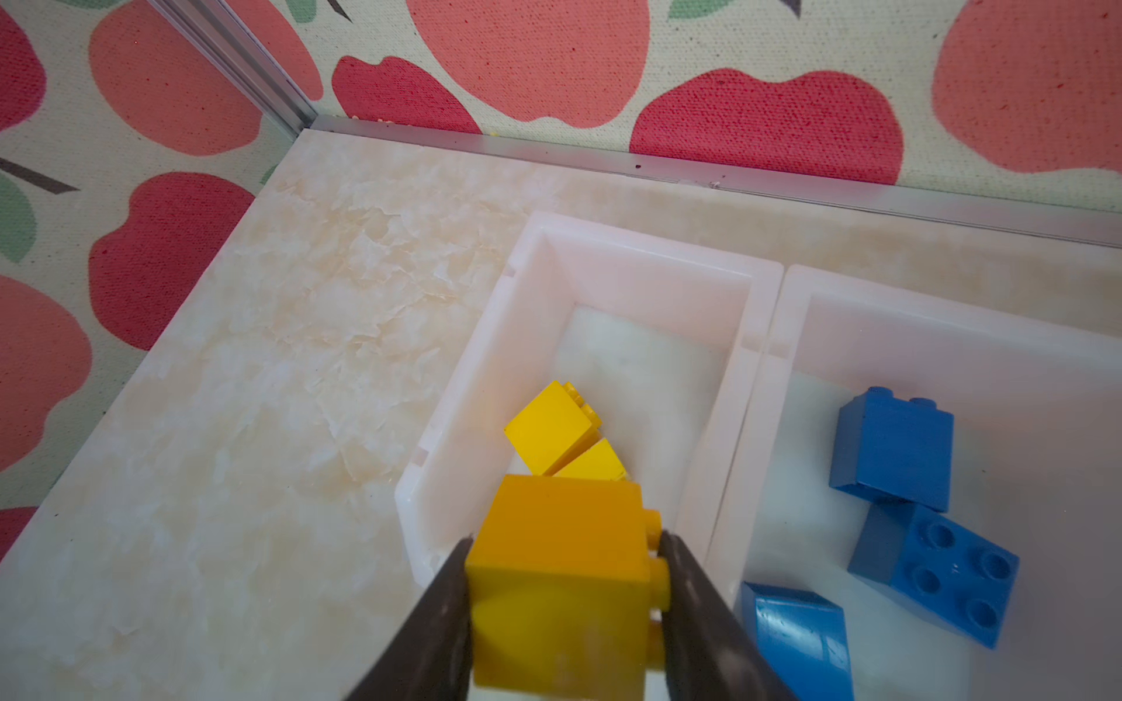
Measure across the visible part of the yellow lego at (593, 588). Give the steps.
Real size ≈ 4.1 cm
Edge pixels: (468, 582), (669, 593)
Size in pixels = √((669 - 468)² + (593 - 582)²) = 201 px
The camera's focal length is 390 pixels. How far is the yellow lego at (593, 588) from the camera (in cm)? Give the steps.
Depth = focal length · real size / size in pixels = 390 · 4.1 / 201 = 8.0 cm
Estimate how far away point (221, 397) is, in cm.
31.6
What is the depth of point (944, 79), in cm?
20.9
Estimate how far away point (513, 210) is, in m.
0.312
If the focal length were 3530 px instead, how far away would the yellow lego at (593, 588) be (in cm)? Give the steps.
Depth = focal length · real size / size in pixels = 3530 · 4.1 / 201 = 72.0 cm
